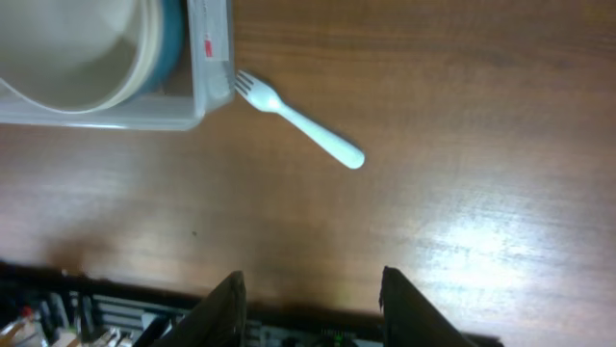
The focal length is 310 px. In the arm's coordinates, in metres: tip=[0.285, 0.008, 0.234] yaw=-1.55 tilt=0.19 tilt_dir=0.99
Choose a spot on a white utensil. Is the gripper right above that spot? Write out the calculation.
White utensil: pixel (255, 91)
Where the gripper would land: (343, 131)
Gap right in the image ≈ -0.091 m
Gap up in the image ≈ 0.040 m
Image right, in the arm's axes = (cos(yaw), sin(yaw)) = (cos(-1.55), sin(-1.55)) = (0.021, -1.000)
Image up, in the arm's axes = (-sin(yaw), cos(yaw)) = (1.000, 0.021)
Move = gap right × image right + gap up × image up = -0.091 × (0.021, -1.000) + 0.040 × (1.000, 0.021) = (0.038, 0.092) m
Target = tip + move = (0.285, 0.008) + (0.038, 0.092) = (0.323, 0.100) m
Distance to move = √(0.038² + 0.092²) = 0.100 m
Lined up (within 0.02 m)? 0.100 ≥ 0.02, so no
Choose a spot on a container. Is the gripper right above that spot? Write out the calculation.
Container: pixel (169, 109)
Where the gripper would land: (343, 131)
Gap right in the image ≈ -0.143 m
Gap up in the image ≈ 0.030 m
Image right, in the arm's axes = (cos(yaw), sin(yaw)) = (cos(-1.55), sin(-1.55)) = (0.021, -1.000)
Image up, in the arm's axes = (-sin(yaw), cos(yaw)) = (1.000, 0.021)
Move = gap right × image right + gap up × image up = -0.143 × (0.021, -1.000) + 0.030 × (1.000, 0.021) = (0.027, 0.144) m
Target = tip + move = (0.285, 0.008) + (0.027, 0.144) = (0.312, 0.152) m
Distance to move = √(0.027² + 0.144²) = 0.147 m
Lined up (within 0.02 m)? 0.147 ≥ 0.02, so no
